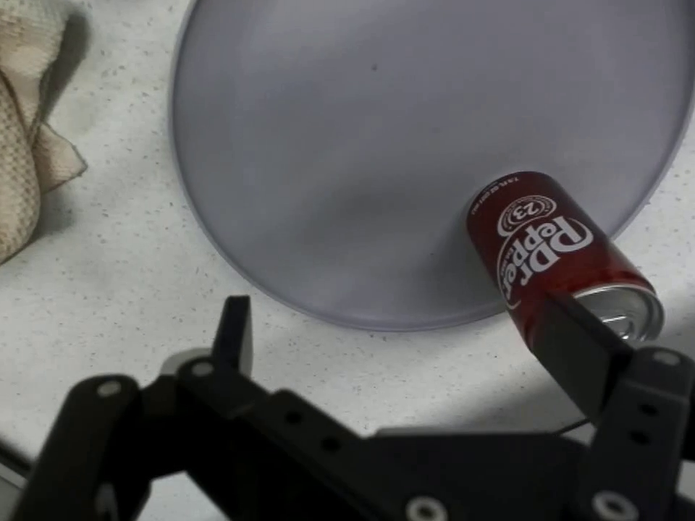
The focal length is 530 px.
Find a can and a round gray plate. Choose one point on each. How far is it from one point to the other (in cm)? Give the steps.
Can: at (548, 254), depth ~ 24.0 cm
Round gray plate: at (358, 106), depth ~ 27.9 cm
Offset in the image plane ~ 11.3 cm
Depth offset = 27.9 - 24.0 = 3.9 cm
Straight-line distance = sqrt(offset in the image plane**2 + depth offset**2) = sqrt(11.3**2 + 3.9**2) = 12.0 cm
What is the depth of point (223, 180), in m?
0.299
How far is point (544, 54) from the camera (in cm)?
26.3
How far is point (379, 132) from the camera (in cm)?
28.7
